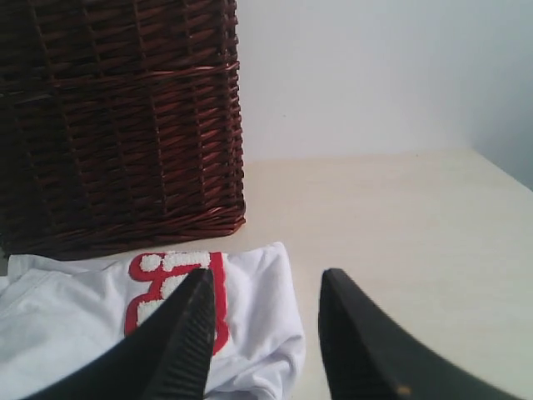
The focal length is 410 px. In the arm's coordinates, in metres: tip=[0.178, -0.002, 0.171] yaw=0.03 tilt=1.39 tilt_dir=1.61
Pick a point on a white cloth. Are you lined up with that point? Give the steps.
White cloth: at (65, 312)
Where the gripper would land if lowered straight down: below the image
Gap right in the image ≈ -0.180 m
Gap up in the image ≈ 0.166 m
Image right, in the arm's axes = (cos(yaw), sin(yaw)) = (cos(0.03), sin(0.03)) = (1.000, 0.030)
Image up, in the arm's axes = (-sin(yaw), cos(yaw)) = (-0.030, 1.000)
Move = gap right × image right + gap up × image up = -0.180 × (1.000, 0.030) + 0.166 × (-0.030, 1.000) = (-0.185, 0.161) m
Goal = tip + move = (0.178, -0.002) + (-0.185, 0.161) = (-0.007, 0.159) m
Distance to move = √((-0.185)² + 0.161²) = 0.245 m
Lined up (within 0.02 m)? 0.245 ≥ 0.02, so no
